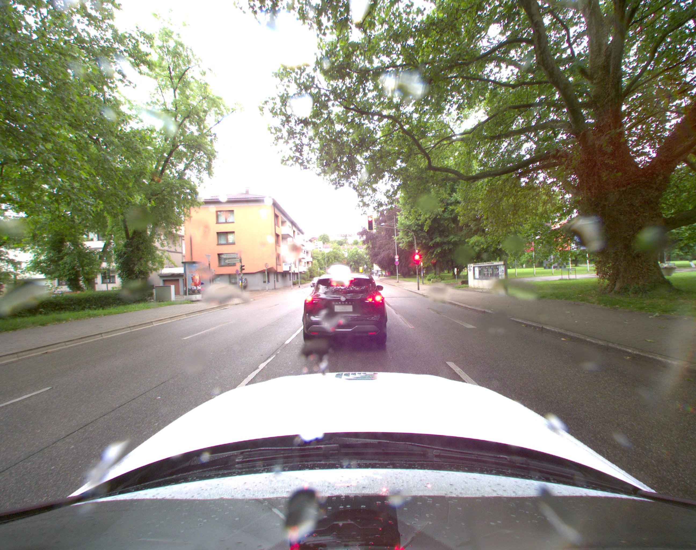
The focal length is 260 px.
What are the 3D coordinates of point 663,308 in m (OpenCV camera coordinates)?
(8.28, 0.92, 6.94)

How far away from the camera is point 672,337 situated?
504 centimetres

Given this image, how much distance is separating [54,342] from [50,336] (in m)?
1.01

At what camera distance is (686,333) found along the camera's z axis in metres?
5.12

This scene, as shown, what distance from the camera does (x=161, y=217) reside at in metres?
15.3

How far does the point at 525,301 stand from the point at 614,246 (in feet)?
11.7

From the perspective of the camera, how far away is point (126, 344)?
6866 mm

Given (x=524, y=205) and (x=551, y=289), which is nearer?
(x=551, y=289)

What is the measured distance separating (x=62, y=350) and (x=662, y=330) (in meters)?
14.2

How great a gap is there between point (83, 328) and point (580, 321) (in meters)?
15.2

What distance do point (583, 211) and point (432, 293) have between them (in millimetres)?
10401

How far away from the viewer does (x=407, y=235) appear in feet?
107

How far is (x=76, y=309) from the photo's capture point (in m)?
13.6

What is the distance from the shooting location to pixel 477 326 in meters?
7.41

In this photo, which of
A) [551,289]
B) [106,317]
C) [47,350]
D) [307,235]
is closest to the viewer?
[47,350]

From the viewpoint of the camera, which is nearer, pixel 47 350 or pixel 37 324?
pixel 47 350

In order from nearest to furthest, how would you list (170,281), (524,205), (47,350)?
(47,350)
(524,205)
(170,281)

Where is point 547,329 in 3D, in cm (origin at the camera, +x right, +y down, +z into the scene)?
(501, 142, 671)

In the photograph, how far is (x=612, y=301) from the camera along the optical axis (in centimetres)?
837

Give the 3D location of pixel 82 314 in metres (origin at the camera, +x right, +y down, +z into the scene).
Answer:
(-12.20, 1.82, 11.76)

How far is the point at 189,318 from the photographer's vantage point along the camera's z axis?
1184 cm

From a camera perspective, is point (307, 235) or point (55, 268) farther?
point (307, 235)

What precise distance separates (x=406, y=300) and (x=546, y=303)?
22.7 feet
